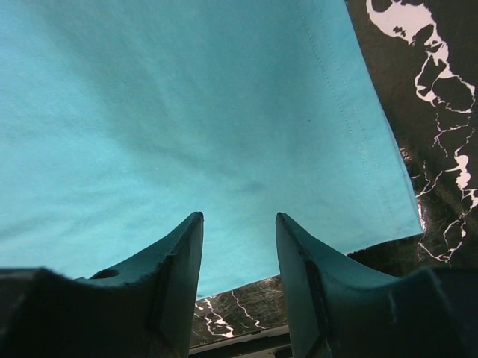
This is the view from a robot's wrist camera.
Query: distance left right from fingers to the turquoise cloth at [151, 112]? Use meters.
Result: 0.044 m left.
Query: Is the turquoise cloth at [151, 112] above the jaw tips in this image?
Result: Yes.
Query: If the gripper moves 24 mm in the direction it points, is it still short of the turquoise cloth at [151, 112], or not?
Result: Yes.
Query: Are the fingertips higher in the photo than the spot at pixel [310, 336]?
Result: Yes.
